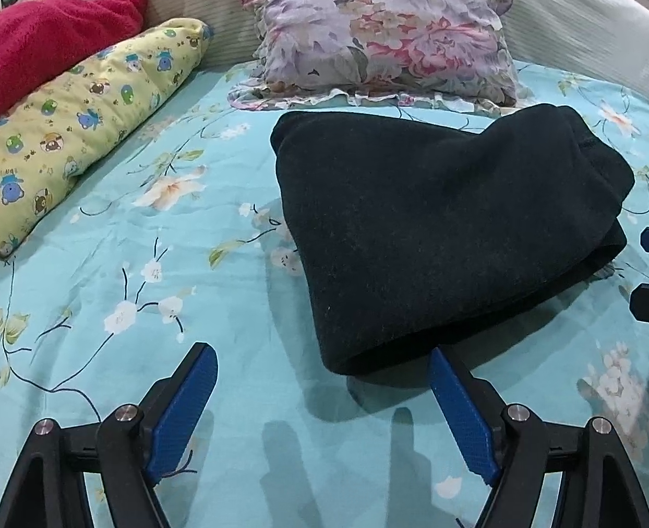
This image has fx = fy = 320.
> how about the spot at pixel <75, 191>, is it farther than 100 mm from the camera
Yes
> What depth would a depth sensor at the camera report for the spot at pixel <178, 374>? Tell me briefly.
It's 91 mm away.
> Give me the depth of the spot at pixel <442, 481>. Tell me briefly.
110 mm or so.
> Pick the nearer of the spot at pixel <577, 295> and the spot at pixel <241, 442>. Tell me briefly.
The spot at pixel <241, 442> is closer.
> Less than 680 mm between the lens and the spot at pixel <155, 143>?
Yes
> How far away from the viewer does the spot at pixel <561, 413> sit? Tell me briefly.
About 122 mm from the camera.
